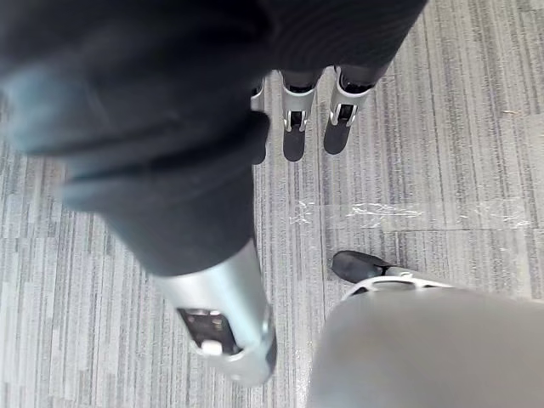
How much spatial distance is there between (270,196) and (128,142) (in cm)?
59.0

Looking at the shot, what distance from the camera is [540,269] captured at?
0.466 meters

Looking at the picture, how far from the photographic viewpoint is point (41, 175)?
35.68 inches

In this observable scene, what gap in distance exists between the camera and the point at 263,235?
0.622 meters

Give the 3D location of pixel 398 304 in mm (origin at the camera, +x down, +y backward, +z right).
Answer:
(63, -178, 92)

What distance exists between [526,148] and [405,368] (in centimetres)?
59.7

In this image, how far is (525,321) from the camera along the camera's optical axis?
138mm

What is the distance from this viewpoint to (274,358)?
10.3cm

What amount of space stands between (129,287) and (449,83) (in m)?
0.916

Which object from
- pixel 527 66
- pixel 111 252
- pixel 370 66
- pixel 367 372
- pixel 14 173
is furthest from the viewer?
pixel 14 173

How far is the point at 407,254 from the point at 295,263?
0.234 metres

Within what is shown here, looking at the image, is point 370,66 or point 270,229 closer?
point 370,66

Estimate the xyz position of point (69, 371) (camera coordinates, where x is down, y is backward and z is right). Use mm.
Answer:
(463, -747, -573)

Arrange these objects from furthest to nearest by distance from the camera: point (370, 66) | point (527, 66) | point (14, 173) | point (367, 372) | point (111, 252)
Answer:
point (14, 173) > point (111, 252) > point (527, 66) > point (367, 372) > point (370, 66)

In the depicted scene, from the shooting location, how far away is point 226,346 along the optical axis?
63 mm

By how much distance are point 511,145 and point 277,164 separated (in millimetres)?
470

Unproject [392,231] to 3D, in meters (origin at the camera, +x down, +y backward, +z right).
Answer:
(0.038, -0.542, 0.268)

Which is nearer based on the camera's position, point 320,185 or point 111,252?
point 320,185

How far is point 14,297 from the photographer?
87.3 cm

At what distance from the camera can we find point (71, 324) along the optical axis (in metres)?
0.766

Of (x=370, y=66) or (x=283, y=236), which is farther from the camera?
(x=283, y=236)

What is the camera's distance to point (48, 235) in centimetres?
85.4

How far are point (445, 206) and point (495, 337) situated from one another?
1.531 feet
